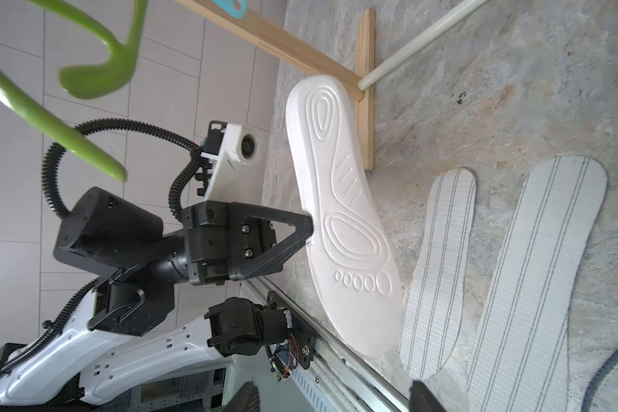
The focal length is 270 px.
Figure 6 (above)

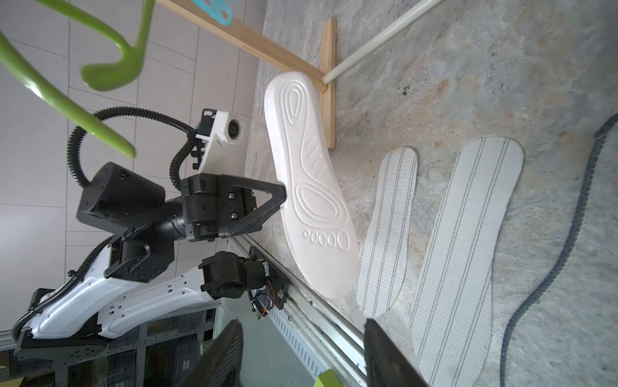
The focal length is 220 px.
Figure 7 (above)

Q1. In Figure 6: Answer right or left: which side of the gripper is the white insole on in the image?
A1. Right.

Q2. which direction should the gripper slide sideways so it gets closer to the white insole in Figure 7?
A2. Right.

